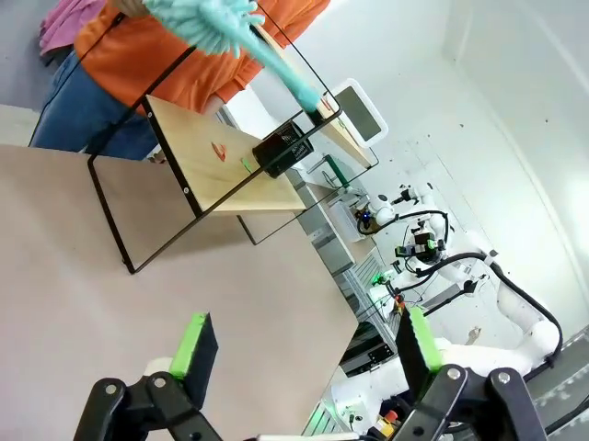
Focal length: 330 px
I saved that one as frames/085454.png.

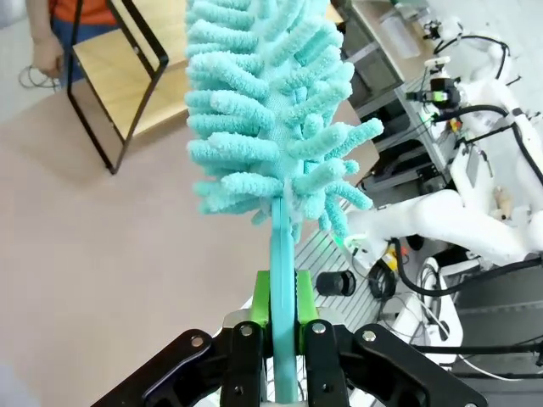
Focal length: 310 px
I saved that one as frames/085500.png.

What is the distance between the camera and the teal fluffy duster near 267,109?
0.11 metres

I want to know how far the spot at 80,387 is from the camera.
0.41 metres

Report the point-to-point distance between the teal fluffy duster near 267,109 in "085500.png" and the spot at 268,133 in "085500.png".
0.01 metres

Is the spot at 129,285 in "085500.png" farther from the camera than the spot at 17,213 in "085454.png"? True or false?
true

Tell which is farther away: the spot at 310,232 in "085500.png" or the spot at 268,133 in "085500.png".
the spot at 310,232 in "085500.png"

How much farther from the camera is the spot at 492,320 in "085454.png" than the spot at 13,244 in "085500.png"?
2.93 metres

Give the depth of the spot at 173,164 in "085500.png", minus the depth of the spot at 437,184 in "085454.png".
-2.88 metres

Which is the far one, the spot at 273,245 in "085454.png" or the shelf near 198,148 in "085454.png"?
the spot at 273,245 in "085454.png"

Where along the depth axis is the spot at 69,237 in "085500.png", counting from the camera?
0.47 metres

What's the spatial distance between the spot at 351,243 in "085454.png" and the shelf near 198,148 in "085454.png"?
1.82 metres

